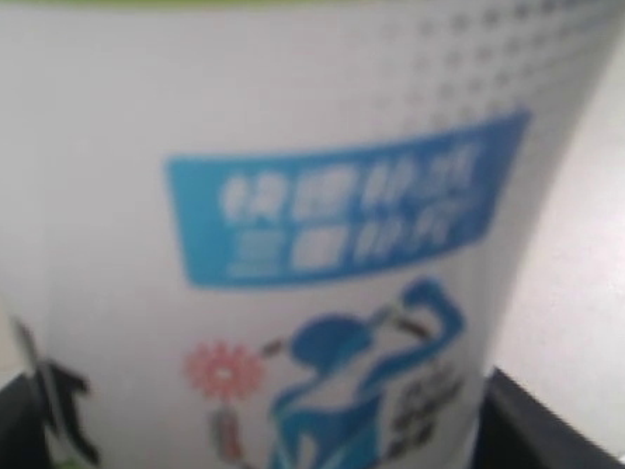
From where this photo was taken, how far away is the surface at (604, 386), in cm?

20.9

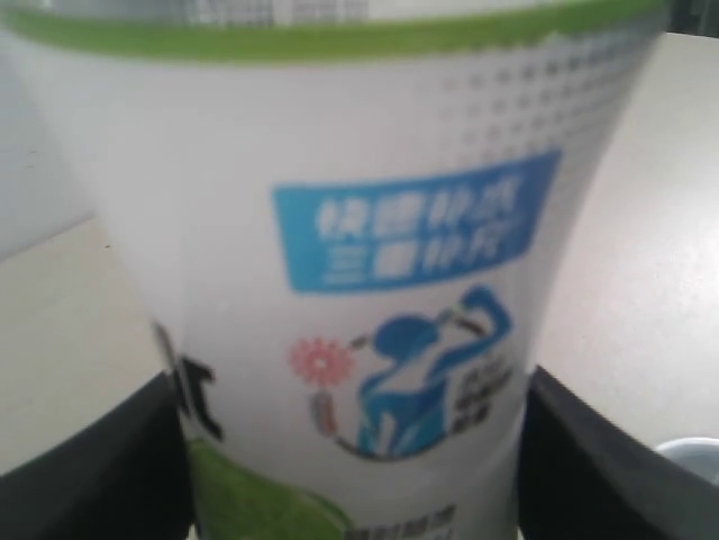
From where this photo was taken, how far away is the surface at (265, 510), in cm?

6.3

